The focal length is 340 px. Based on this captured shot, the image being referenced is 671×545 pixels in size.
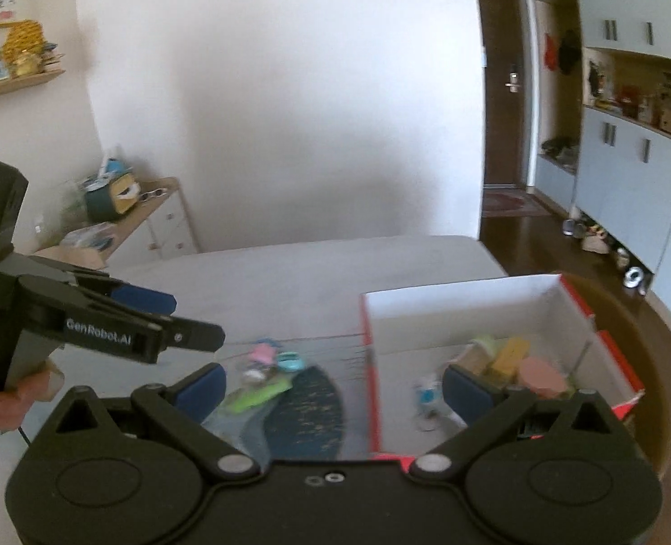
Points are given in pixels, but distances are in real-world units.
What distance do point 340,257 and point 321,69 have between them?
2.555 ft

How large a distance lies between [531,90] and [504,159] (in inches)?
27.14

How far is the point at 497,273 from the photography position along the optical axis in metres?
0.547

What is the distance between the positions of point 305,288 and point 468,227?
102.1 cm

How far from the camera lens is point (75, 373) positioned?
441 mm

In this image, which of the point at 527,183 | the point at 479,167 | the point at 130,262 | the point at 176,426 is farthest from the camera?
the point at 527,183

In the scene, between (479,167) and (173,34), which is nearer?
(173,34)

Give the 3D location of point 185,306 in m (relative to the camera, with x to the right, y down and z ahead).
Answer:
(-0.276, 0.061, 0.572)

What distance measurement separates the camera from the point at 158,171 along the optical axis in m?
1.200

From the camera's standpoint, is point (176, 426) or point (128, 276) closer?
point (176, 426)

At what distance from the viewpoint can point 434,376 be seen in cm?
36.9

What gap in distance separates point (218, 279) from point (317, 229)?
77.0 centimetres

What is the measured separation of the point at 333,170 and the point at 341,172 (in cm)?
2.9

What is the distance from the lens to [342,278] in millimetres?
586

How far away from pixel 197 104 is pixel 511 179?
2637mm

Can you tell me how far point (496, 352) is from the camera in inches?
14.22

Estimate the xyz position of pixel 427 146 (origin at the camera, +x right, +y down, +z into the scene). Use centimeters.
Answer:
(34.3, -47.8, 117.2)

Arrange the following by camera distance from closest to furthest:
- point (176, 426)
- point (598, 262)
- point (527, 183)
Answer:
point (176, 426) < point (598, 262) < point (527, 183)

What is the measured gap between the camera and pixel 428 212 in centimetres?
132.1

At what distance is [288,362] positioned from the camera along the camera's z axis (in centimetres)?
41.6

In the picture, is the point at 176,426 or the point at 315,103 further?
the point at 315,103

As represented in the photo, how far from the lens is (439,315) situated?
39.5 centimetres

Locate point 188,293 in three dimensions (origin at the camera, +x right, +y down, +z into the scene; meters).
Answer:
(-0.283, 0.038, 0.607)
